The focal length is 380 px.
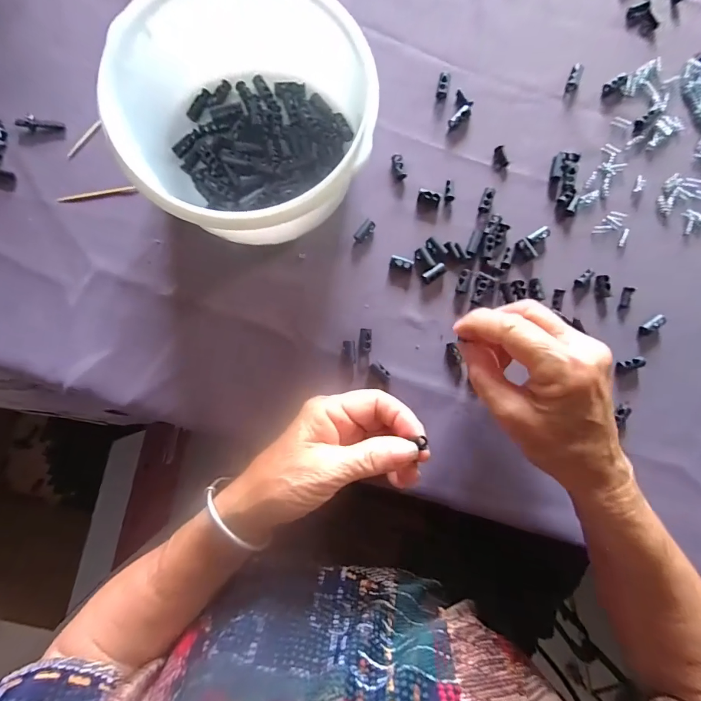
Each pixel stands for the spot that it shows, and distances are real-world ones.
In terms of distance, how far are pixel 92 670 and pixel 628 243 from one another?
0.487m

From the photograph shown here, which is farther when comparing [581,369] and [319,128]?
[319,128]

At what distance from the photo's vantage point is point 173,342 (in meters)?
0.288

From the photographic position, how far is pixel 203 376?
28.6 centimetres

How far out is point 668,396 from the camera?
0.967ft

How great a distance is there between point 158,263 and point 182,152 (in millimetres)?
86

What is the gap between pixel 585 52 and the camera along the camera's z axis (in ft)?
1.005

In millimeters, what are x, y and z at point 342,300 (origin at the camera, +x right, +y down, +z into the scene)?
(-6, -39, 297)

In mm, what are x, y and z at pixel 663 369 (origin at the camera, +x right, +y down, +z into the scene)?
(245, 15, 296)

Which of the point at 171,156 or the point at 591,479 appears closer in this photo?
the point at 591,479

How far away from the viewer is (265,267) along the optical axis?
0.294m

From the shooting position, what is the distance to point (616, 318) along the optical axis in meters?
0.300

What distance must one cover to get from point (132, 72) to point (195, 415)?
23.1cm

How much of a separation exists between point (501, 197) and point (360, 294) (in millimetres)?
139

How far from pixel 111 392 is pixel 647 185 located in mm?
447

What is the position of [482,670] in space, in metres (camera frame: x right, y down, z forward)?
(0.081, 0.197, 0.233)

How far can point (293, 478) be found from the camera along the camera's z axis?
227mm

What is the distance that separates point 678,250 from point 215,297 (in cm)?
37.1

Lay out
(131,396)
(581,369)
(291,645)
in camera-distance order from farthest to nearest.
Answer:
(131,396) → (291,645) → (581,369)

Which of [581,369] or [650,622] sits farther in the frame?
[650,622]

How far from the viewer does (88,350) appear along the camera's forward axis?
0.924ft

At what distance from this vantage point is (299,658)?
226mm

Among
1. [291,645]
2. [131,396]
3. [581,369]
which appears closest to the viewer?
[581,369]
